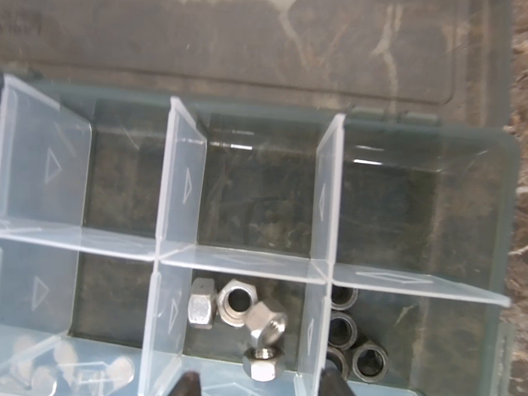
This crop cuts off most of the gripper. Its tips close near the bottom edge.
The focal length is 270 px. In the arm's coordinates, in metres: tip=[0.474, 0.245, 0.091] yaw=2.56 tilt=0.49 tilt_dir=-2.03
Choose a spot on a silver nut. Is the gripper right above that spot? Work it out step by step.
Silver nut: at (265, 320)
Spot straight below the gripper: (266, 334)
Gap right in the image ~ -0.002 m
Gap up in the image ~ 0.006 m
Image right, in the arm's axes = (cos(yaw), sin(yaw)) = (cos(2.56), sin(2.56)) = (-0.836, 0.549)
Image up, in the arm's axes = (-sin(yaw), cos(yaw)) = (-0.549, -0.836)
Move = gap right * image right + gap up * image up = -0.002 * (-0.836, 0.549) + 0.006 * (-0.549, -0.836) = (-0.002, -0.006) m
New position = tip + move = (0.474, 0.245) + (-0.002, -0.006) = (0.472, 0.239) m
Length of the move = sqrt((-0.002)**2 + (-0.006)**2) = 0.006 m
Lined up (within 0.02 m)? 0.006 < 0.02, so yes
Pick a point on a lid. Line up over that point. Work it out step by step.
Lid: at (397, 50)
Spot straight below the gripper: (266, 334)
Gap right in the image ~ 0.076 m
Gap up in the image ~ 0.153 m
Image right, in the arm's axes = (cos(yaw), sin(yaw)) = (cos(2.56), sin(2.56)) = (-0.836, 0.549)
Image up, in the arm's axes = (-sin(yaw), cos(yaw)) = (-0.549, -0.836)
Move = gap right * image right + gap up * image up = 0.076 * (-0.836, 0.549) + 0.153 * (-0.549, -0.836) = (-0.148, -0.086) m
New position = tip + move = (0.474, 0.245) + (-0.148, -0.086) = (0.326, 0.159) m
Length of the move = sqrt((-0.148)**2 + (-0.086)**2) = 0.171 m
Lined up before moving (within 0.02 m)? 0.171 >= 0.02, so no
